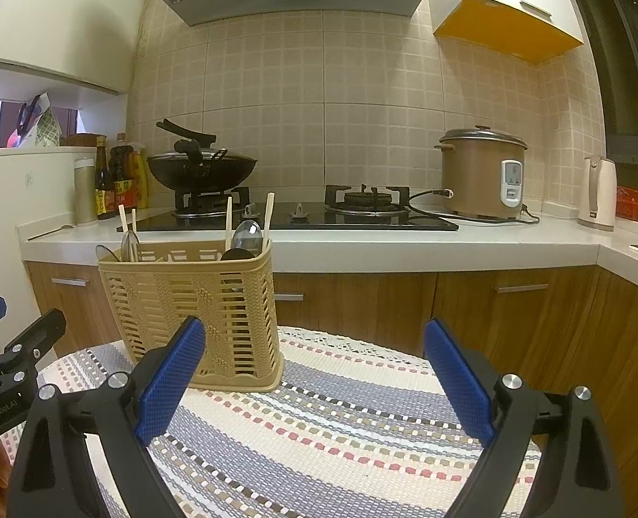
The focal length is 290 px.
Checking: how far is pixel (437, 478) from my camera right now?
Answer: Roughly 6.3 inches
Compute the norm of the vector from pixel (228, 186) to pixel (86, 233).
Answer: Roughly 15.6 inches
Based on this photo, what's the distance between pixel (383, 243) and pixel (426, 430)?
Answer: Roughly 11.1 inches
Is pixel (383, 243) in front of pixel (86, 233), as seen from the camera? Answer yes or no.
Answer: Yes
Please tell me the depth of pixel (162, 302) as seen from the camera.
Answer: Roughly 9.4 inches
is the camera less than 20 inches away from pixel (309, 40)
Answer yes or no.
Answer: No
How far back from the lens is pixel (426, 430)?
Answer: Roughly 8.3 inches
